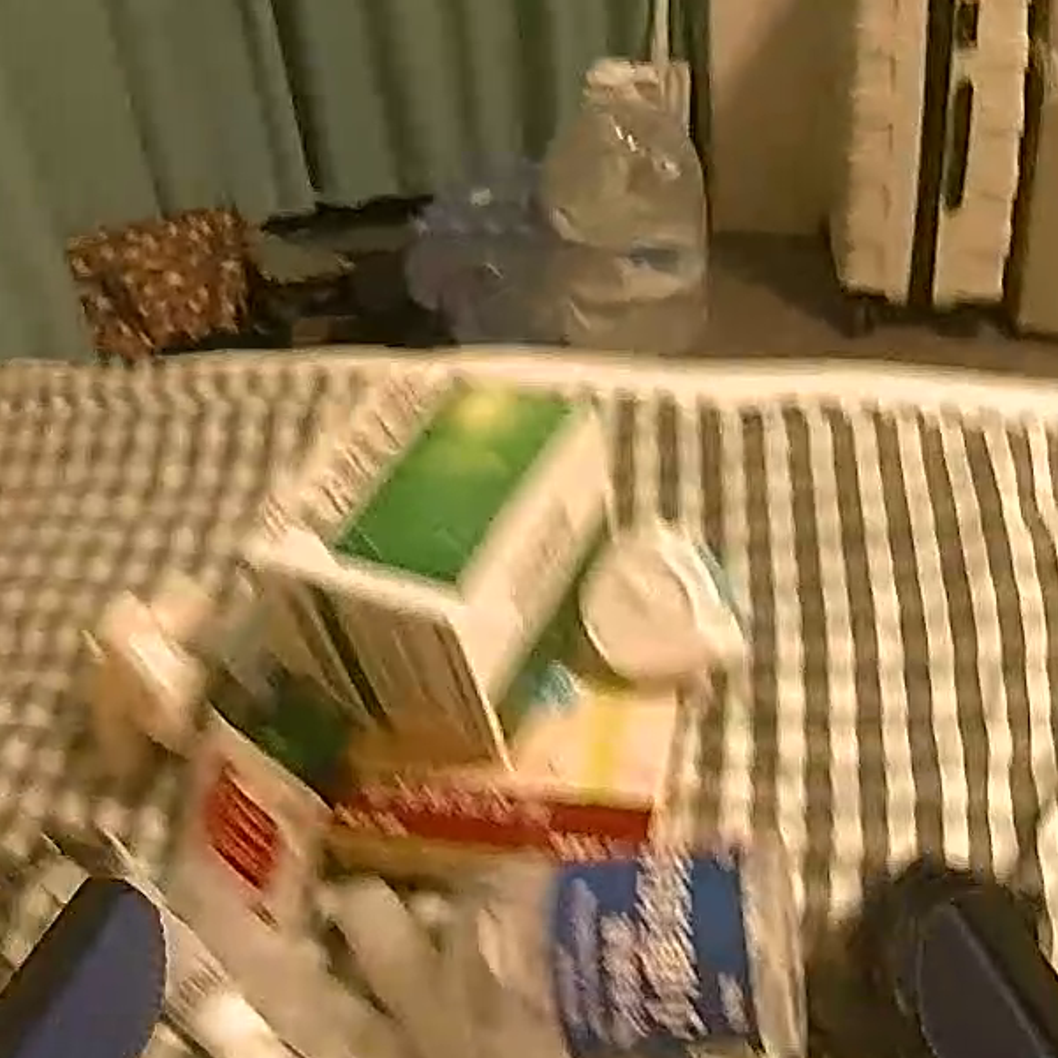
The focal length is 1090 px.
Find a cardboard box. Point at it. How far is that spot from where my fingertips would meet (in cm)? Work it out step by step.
Where the fingertips would meet: at (554, 898), depth ≈ 12.9 cm
Cardboard box: at (423, 558), depth ≈ 28.4 cm
Forward = object depth − fingertip depth = 28.4 − 12.9 = 15.5 cm
Right of the fingertips ≈ -3.3 cm
Down from the fingertips ≈ -4.7 cm
Total distance = √(forward² + right² + down²) = √(15.5² + (-3.3)² + (-4.7)²) = 16.5 cm
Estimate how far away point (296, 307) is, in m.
1.689
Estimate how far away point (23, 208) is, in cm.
127.6
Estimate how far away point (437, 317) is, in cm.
163.2
